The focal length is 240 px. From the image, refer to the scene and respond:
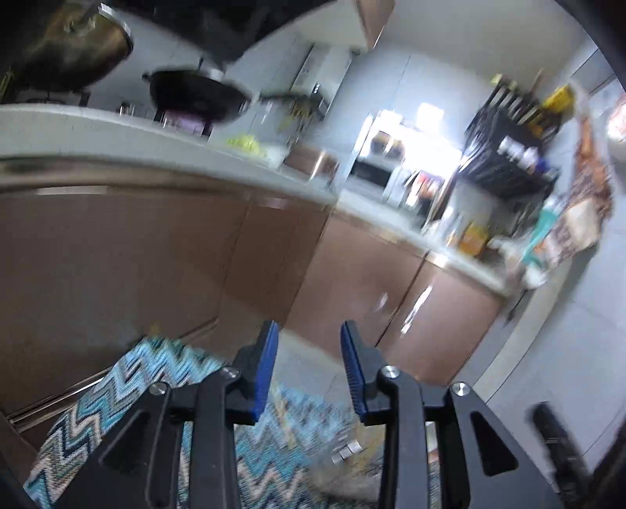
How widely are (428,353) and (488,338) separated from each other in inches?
11.78

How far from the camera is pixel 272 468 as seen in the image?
232 mm

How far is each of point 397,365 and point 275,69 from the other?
162.5cm

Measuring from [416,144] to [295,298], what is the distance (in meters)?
1.233

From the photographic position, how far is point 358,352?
0.299 feet

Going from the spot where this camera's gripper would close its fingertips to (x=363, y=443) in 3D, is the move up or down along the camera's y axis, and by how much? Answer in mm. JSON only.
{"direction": "down", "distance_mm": 167}

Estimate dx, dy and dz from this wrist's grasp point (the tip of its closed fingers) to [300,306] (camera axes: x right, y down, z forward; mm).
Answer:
(-44, 172, 1016)

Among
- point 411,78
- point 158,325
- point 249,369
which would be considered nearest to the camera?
point 249,369

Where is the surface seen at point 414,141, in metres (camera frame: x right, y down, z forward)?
(0.688, -0.806, 1.326)

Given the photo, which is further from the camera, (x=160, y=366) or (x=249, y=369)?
(x=160, y=366)

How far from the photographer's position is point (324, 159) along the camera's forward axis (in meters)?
1.275

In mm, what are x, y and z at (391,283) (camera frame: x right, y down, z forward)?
(348, 86, 976)

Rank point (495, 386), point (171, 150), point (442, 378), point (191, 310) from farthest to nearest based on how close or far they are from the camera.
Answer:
point (442, 378) → point (495, 386) → point (191, 310) → point (171, 150)

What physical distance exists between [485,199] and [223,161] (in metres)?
1.548

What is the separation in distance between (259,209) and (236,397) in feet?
1.560

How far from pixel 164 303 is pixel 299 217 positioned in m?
0.494

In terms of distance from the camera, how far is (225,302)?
1.832 ft

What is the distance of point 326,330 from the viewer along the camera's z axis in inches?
44.08

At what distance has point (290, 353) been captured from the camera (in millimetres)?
1175

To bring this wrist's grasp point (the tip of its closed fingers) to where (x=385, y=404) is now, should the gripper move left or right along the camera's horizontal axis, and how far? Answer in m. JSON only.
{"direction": "right", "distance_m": 0.026}

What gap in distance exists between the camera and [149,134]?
19.4 cm

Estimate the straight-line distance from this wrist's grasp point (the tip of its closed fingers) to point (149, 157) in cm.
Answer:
25.6

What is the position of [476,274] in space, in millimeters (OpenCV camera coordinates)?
(694, 45, 825)

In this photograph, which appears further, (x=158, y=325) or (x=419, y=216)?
(x=419, y=216)

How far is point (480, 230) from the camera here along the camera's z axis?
1179 mm

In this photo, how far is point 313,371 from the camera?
110.3 cm

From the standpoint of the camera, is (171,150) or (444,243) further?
(444,243)
